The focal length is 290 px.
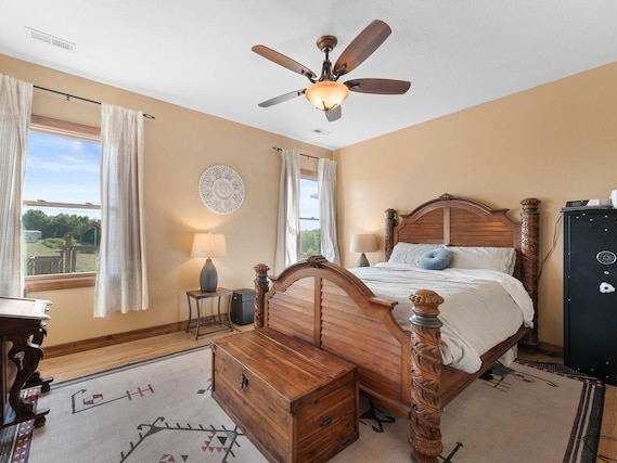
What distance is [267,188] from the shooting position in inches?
178

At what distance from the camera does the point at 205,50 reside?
100 inches

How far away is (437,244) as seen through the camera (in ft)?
13.1

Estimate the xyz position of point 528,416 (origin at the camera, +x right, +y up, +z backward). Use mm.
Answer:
(1480, -1253, -2053)

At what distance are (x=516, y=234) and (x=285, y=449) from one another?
3293 mm

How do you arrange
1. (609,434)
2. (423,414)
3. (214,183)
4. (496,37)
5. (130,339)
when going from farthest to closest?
(214,183) → (130,339) → (496,37) → (609,434) → (423,414)

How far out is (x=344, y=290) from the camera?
81.3 inches

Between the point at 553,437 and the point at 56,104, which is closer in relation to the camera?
the point at 553,437

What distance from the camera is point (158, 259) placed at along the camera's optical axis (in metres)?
3.44

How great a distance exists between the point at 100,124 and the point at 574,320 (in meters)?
5.03

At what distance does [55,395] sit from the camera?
6.97ft

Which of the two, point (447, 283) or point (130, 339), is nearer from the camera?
point (447, 283)

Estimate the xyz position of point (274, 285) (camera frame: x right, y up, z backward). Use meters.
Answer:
(-0.32, -0.51, -2.72)

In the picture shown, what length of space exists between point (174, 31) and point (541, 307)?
14.6 feet

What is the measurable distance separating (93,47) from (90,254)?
203 centimetres

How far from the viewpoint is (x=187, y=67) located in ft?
9.28

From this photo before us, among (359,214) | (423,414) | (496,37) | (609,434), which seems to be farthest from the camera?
(359,214)

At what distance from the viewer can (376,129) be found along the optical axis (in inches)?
180

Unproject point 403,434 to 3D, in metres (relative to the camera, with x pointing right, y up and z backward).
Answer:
(0.59, -1.27, -1.86)

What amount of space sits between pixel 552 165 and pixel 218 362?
381cm

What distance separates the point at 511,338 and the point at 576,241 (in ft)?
3.41

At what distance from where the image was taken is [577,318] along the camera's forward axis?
272 centimetres

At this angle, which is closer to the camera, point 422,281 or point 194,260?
point 422,281
